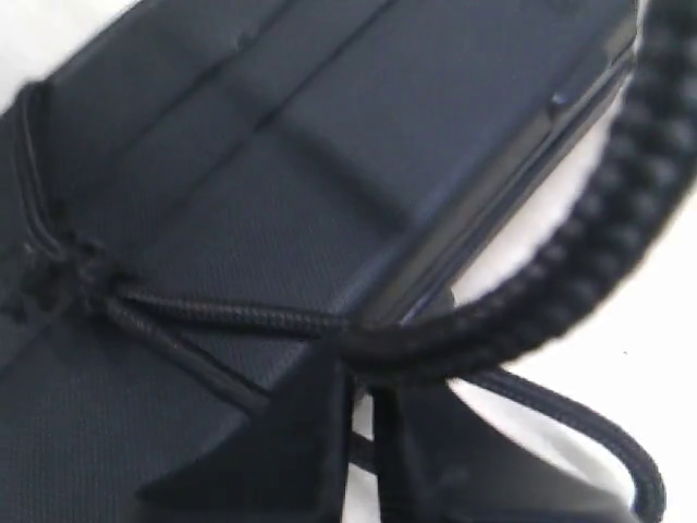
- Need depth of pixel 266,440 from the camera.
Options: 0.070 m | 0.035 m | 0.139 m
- 0.070 m
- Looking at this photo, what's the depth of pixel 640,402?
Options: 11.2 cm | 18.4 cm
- 18.4 cm
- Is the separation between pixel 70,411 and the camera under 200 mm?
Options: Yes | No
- Yes
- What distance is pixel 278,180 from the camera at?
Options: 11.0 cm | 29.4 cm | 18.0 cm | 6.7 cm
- 18.0 cm
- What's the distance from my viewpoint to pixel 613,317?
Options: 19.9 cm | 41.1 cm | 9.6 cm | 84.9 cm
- 19.9 cm
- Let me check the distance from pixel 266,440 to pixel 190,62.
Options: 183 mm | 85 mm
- 183 mm
